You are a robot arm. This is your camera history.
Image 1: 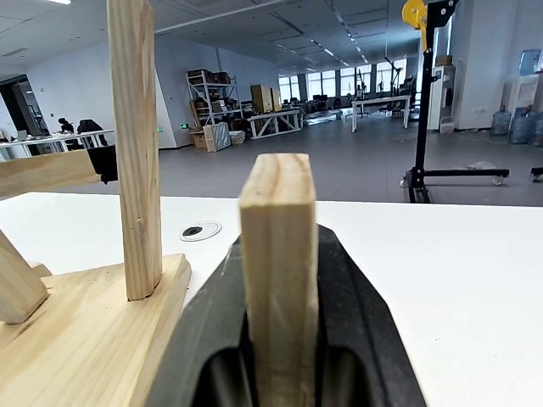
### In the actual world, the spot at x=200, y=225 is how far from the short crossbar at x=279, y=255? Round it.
approximately 0.30 m

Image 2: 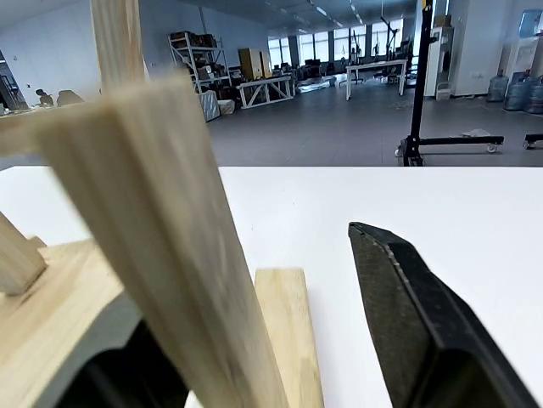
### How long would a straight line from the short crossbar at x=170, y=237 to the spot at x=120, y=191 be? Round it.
approximately 0.01 m

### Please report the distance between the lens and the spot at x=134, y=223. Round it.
approximately 0.04 m

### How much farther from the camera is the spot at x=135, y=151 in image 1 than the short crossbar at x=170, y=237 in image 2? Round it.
0.12 m

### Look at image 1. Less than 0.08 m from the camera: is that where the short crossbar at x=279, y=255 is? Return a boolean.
true

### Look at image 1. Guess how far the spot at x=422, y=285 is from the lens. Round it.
approximately 0.19 m

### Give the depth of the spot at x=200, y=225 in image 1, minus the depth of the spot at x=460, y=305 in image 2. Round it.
0.28 m

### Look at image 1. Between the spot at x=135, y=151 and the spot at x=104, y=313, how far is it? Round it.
approximately 0.11 m

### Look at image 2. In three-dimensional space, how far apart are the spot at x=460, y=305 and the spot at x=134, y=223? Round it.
approximately 0.07 m

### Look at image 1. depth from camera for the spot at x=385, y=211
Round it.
approximately 0.30 m

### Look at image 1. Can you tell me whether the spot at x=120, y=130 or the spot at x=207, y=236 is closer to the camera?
the spot at x=120, y=130

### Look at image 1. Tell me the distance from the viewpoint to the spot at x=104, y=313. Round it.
approximately 0.18 m

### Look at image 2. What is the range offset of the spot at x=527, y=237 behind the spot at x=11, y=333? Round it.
approximately 0.05 m

